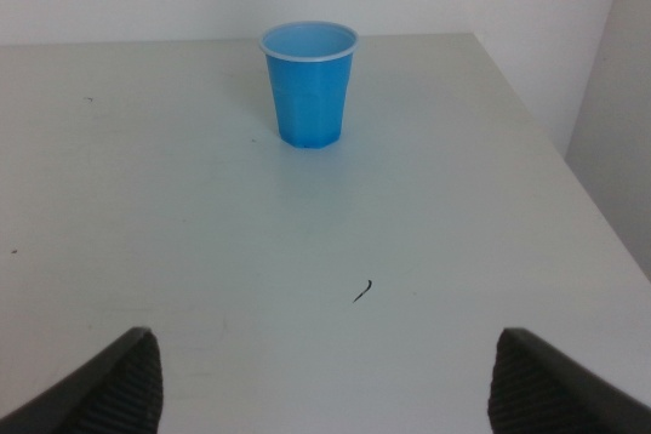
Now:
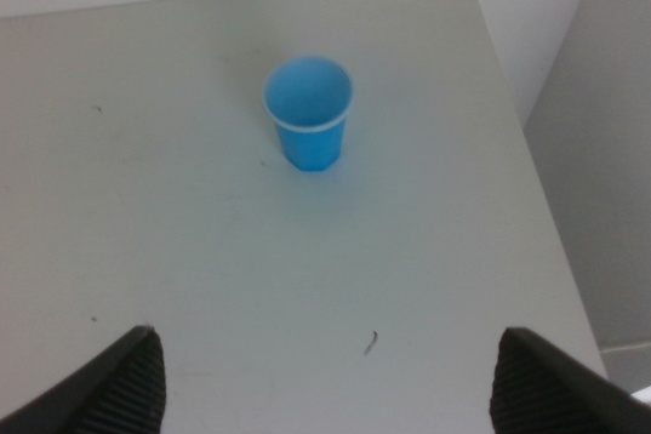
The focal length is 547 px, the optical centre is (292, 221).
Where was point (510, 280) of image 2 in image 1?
[544, 241]
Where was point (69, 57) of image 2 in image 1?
[77, 68]
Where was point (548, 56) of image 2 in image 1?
[561, 147]
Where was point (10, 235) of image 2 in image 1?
out of view
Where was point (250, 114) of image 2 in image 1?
[247, 108]
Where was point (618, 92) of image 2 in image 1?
[642, 145]
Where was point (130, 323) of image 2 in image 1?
[60, 258]
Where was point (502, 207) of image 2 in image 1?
[526, 182]
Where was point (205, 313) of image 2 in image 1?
[156, 254]
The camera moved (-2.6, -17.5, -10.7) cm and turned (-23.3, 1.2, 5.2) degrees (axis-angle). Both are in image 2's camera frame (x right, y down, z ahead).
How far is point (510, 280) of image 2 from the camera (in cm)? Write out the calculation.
Same point in image 1: (544, 241)
Lens distortion: small
With the camera's turn undone = (544, 241) rotated by (23.3, -1.2, -5.2) degrees = (540, -15)
Parallax in y = -15 − 280 = -295 px
Pixels from centre = -15 − 221 = -236 px
Depth = (focal length × move down − pixels from centre × move ahead) ÷ parallax = (547 × (-17.5) − (-236) × (-10.7)) ÷ (-295) = (-9572.5 − 2525.2) ÷ (-295) = -12097.7 ÷ (-295) = 41.0 cm
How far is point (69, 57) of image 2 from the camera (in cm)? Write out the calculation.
Same point in image 1: (77, 68)
Lens distortion: small
With the camera's turn undone = (77, 68) rotated by (23.3, -1.2, -5.2) degrees = (-15, -195)
Parallax in y = -195 − 57 = -252 px
Pixels from centre = -195 − 221 = -416 px
Depth = (focal length × move down − pixels from centre × move ahead) ÷ parallax = (547 × (-17.5) − (-416) × (-10.7)) ÷ (-252) = (-9572.5 − 4451.2) ÷ (-252) = -14023.7 ÷ (-252) = 55.6 cm
